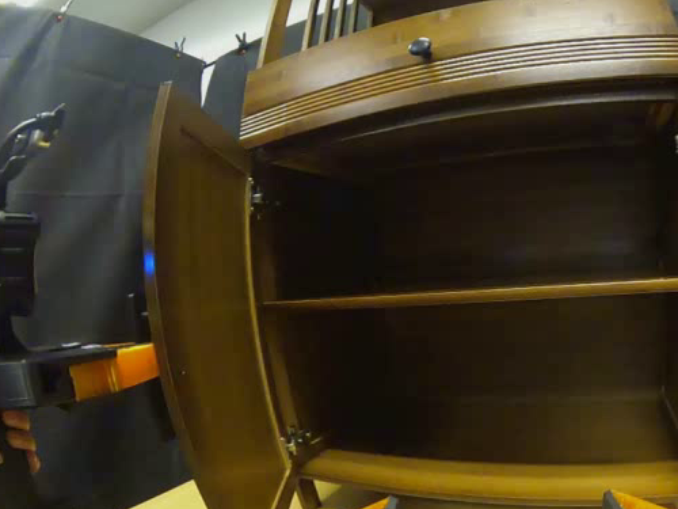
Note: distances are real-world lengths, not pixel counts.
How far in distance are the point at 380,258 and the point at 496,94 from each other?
55.5 centimetres

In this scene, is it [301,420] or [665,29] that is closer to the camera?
[665,29]

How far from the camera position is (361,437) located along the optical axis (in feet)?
2.315

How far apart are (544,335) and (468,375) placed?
188 millimetres

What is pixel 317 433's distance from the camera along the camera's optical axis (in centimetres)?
67.0

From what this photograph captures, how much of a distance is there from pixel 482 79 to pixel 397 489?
0.586 meters

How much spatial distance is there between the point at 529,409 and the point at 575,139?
1.828 feet

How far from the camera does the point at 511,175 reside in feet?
2.553

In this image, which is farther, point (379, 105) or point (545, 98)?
point (379, 105)

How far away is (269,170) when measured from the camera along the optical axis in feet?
2.150

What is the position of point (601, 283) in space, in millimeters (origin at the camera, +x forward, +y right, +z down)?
(364, 253, 28)

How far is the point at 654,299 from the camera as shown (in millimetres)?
621

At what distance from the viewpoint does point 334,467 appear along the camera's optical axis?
0.588 m

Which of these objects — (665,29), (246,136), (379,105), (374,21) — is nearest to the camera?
(665,29)

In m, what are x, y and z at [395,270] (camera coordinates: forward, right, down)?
(0.912, 0.119, 0.039)

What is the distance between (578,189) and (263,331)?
2.008 feet

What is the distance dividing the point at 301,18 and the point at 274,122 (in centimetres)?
101.4

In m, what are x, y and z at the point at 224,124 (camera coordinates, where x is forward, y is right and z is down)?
(1.388, -0.417, -0.493)

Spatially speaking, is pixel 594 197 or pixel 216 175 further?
pixel 594 197

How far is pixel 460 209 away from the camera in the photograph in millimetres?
836

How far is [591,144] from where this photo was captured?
1.815ft

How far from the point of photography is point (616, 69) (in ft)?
1.119

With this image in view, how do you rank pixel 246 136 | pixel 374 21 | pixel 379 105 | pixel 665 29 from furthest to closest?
1. pixel 374 21
2. pixel 246 136
3. pixel 379 105
4. pixel 665 29
